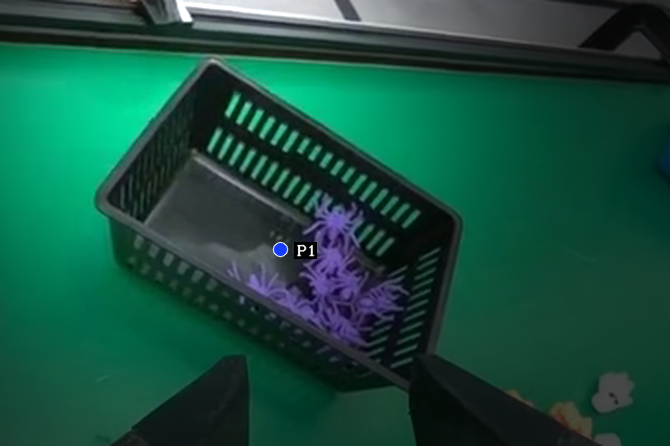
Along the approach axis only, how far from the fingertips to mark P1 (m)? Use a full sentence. Depth-wise, along the approach, mark P1 lies in front of the fingers by 0.204 m.
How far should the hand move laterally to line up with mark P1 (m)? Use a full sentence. With respect to the gripper tips, the lateral displacement of mark P1 is 0.009 m left.
